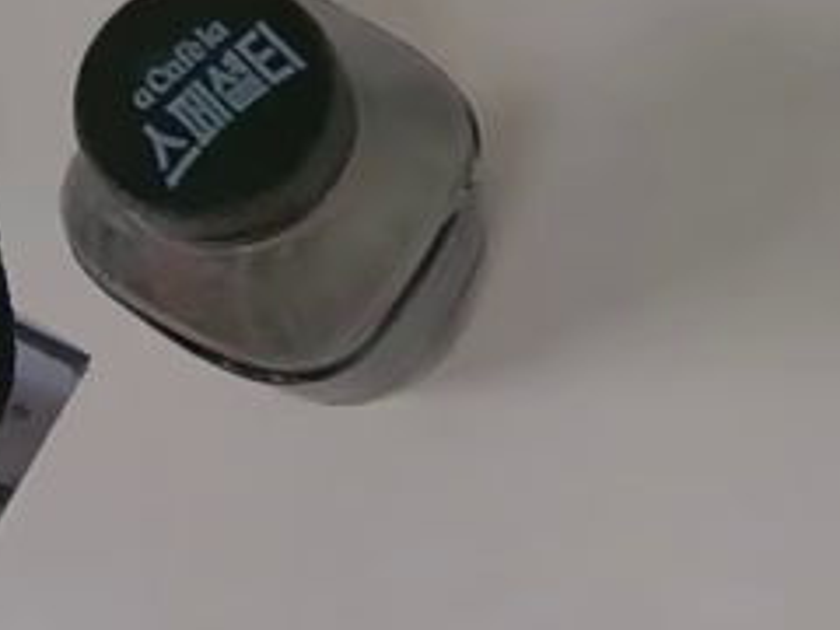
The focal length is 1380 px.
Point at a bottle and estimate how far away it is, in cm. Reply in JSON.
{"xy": [267, 190], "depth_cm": 19.6}
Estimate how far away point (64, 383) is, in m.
0.350
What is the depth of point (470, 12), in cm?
37.8
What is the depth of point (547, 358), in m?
0.352
